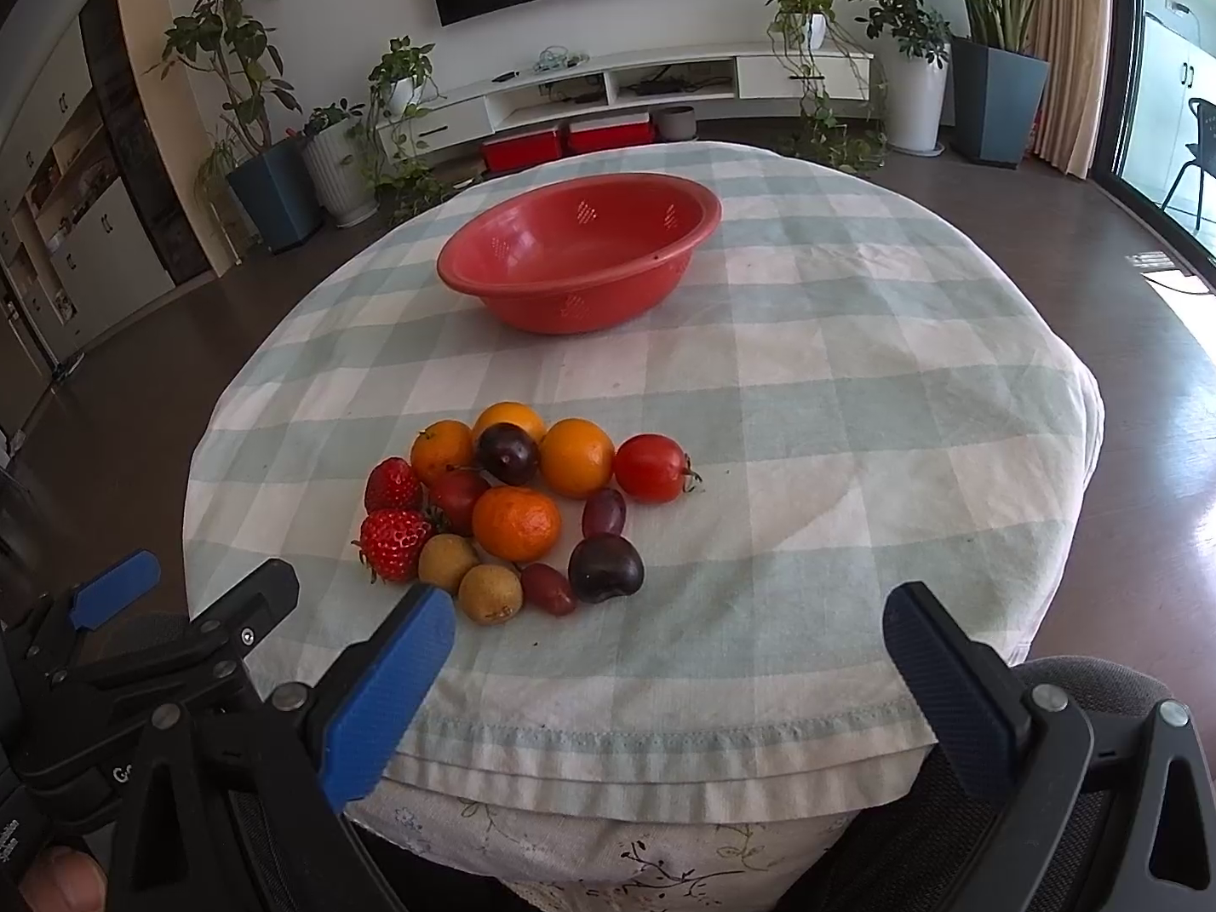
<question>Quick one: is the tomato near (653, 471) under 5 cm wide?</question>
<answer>yep</answer>
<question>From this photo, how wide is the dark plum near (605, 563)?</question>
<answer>3.0 cm</answer>
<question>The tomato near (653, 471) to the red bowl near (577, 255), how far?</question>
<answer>24.9 cm</answer>
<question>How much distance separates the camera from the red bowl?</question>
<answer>40.4 cm</answer>
